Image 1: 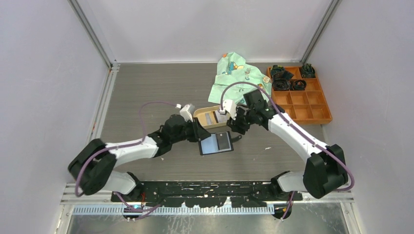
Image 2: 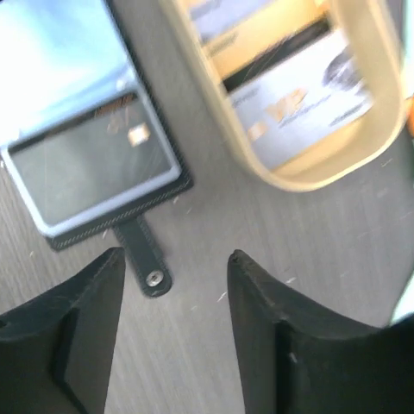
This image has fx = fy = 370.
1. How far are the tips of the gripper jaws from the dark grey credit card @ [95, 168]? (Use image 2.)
100 millimetres.
